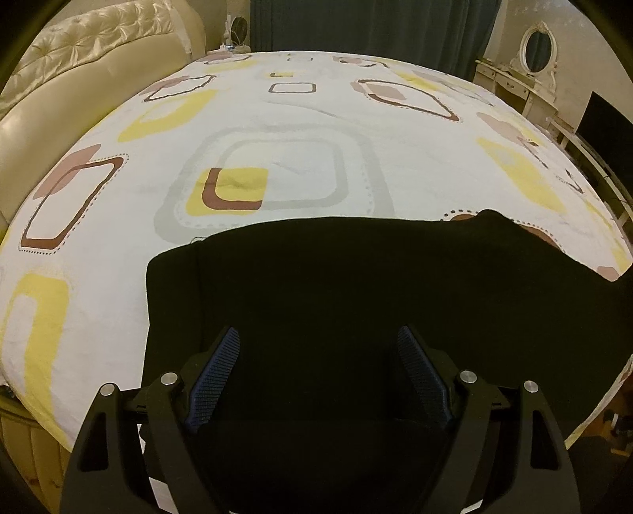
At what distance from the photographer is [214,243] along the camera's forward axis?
0.16 metres

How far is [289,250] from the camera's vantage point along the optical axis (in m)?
0.16

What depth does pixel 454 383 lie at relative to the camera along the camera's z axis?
0.07 metres

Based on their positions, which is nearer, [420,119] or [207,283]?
[207,283]

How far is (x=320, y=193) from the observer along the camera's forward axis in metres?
0.23

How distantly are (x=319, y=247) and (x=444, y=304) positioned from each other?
0.334 ft

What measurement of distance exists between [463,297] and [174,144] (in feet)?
1.39

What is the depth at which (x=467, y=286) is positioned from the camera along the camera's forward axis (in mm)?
171

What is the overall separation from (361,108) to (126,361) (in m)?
0.50

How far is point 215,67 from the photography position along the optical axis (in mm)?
692

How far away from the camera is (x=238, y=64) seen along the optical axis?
0.70 meters

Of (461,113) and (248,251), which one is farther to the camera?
(461,113)

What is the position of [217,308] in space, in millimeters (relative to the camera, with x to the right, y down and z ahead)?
(-63, 27, 139)

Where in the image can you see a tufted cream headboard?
(91,43)

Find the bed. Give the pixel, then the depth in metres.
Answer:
[276,130], 0.309 metres

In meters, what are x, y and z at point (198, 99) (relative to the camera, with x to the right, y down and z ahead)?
(-0.289, -0.397, 0.428)

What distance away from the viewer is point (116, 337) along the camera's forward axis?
13.5 centimetres

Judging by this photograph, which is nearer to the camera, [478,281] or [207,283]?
[207,283]
